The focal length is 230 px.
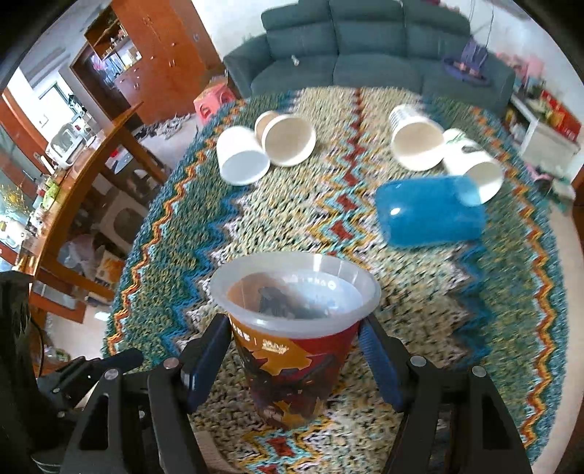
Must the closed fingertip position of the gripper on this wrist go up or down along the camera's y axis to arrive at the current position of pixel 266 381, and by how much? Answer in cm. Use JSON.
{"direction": "down", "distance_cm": 2.7}

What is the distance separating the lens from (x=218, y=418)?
0.172m

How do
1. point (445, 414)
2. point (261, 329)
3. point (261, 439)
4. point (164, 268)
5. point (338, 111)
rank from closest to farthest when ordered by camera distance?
1. point (261, 329)
2. point (445, 414)
3. point (261, 439)
4. point (164, 268)
5. point (338, 111)

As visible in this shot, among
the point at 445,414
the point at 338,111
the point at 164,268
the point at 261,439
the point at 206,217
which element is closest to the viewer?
the point at 445,414

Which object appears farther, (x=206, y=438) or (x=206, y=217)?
(x=206, y=217)

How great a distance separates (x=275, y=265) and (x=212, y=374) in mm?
74

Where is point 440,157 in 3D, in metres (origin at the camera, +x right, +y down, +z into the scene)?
(0.178, -0.123, 0.215)

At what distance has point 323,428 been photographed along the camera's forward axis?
153mm

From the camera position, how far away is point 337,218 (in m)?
0.236

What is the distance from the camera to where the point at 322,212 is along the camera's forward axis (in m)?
0.247

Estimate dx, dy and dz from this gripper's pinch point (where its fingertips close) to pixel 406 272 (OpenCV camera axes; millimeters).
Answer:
(104, -22, 67)

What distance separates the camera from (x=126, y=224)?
1023 millimetres

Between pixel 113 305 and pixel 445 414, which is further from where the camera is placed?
pixel 113 305

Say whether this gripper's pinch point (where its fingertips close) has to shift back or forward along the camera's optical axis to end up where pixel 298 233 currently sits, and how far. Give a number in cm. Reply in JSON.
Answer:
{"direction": "forward", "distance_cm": 11.1}

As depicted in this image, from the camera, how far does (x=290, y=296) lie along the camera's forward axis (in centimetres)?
13.6

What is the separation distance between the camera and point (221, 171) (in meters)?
0.261

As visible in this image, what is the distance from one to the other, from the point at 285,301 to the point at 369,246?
120mm

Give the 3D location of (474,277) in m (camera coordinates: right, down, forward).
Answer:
(0.181, 0.020, 0.175)

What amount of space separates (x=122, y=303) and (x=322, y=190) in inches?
12.94

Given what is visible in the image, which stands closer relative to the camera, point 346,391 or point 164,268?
point 346,391

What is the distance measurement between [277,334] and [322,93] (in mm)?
468

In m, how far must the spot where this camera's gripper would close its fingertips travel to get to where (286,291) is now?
0.018

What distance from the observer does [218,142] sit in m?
0.285

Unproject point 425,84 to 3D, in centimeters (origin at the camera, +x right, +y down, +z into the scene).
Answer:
(76.1, -102.4, 86.1)

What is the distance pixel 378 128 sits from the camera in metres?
0.291

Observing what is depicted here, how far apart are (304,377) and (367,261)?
14.1 cm

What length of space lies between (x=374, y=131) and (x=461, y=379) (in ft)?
1.097
